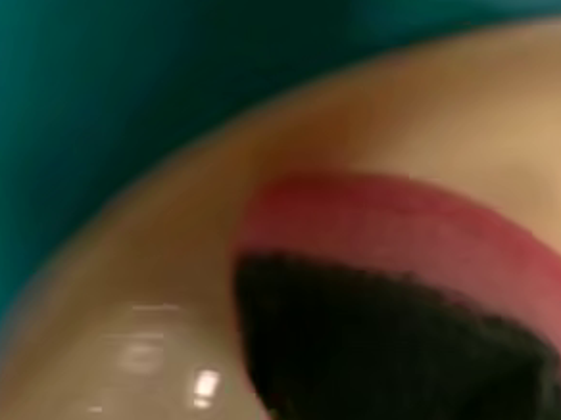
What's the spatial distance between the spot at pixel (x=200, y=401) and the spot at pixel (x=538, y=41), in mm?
About 73mm apart.
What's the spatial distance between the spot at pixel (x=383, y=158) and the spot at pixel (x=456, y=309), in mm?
About 23mm apart.
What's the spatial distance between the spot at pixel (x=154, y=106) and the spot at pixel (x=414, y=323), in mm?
About 46mm apart.
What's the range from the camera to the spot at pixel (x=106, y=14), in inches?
That's 3.3in.
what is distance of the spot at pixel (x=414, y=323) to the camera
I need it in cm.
The spot at pixel (x=414, y=323) sits about 8.1cm away.
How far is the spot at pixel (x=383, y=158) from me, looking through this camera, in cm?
8.7cm from the camera.
